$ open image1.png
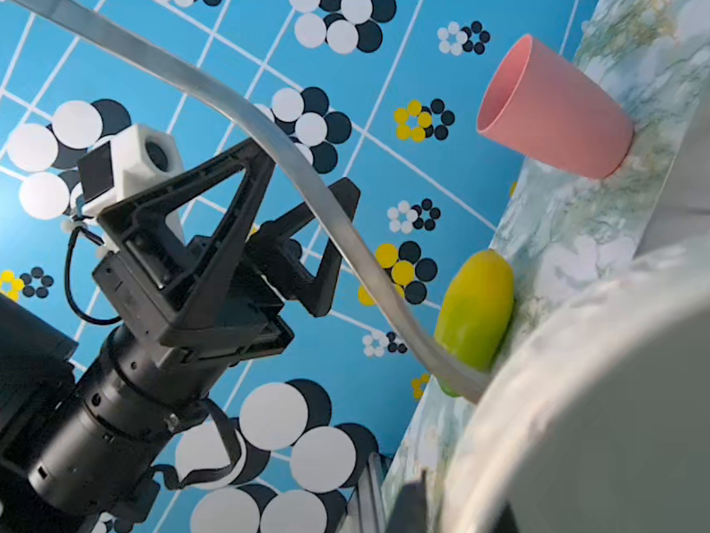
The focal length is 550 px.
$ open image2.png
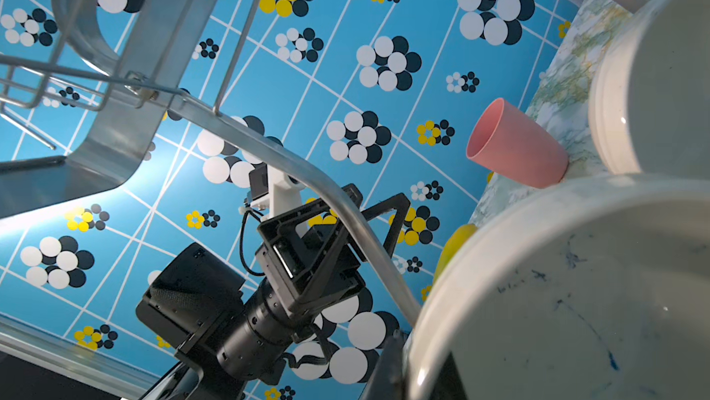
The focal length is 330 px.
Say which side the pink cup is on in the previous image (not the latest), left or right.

Right

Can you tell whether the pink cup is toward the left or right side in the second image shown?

Right

